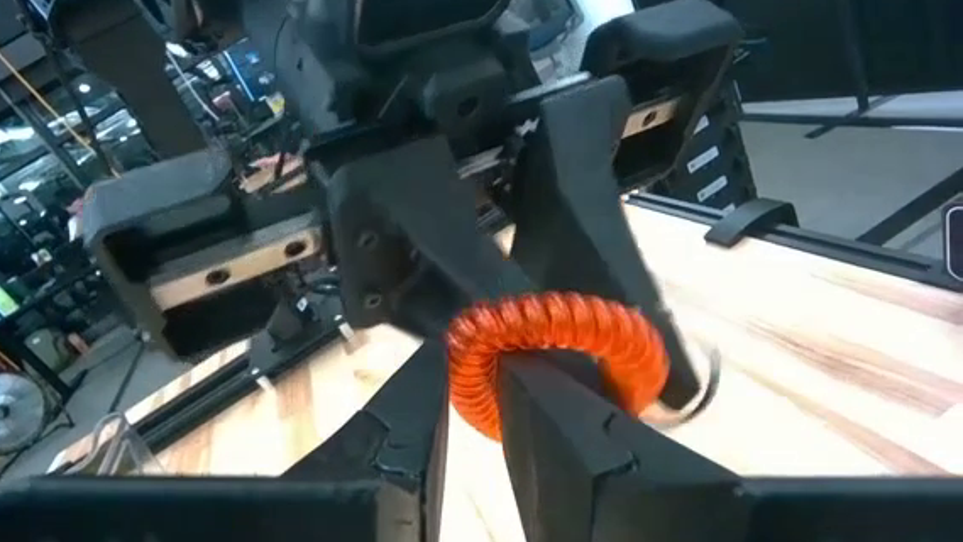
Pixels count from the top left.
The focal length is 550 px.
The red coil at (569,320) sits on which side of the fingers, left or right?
Right
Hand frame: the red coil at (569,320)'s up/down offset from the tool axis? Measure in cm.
1.3 cm up
